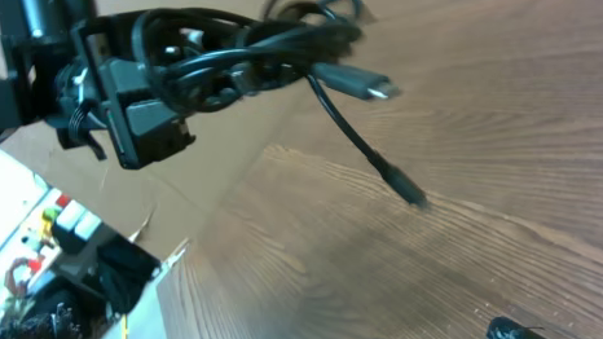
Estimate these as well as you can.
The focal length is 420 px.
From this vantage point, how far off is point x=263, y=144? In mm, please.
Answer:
around 1024 mm
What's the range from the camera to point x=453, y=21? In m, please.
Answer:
around 0.727 m
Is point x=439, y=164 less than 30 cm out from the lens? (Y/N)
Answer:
N
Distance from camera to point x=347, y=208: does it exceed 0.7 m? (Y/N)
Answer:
N
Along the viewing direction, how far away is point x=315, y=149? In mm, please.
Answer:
around 802 mm
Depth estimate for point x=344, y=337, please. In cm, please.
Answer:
around 44.8 cm
